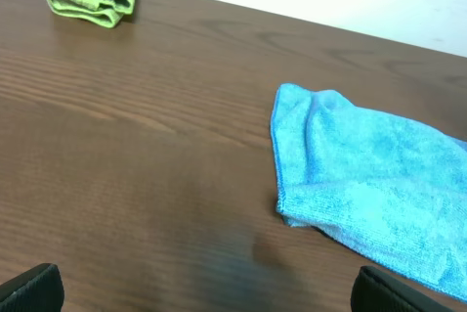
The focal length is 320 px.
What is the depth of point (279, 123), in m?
0.342
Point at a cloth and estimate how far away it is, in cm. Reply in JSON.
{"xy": [101, 8], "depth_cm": 40.8}
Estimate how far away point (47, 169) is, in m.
0.261
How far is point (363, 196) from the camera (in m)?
0.267
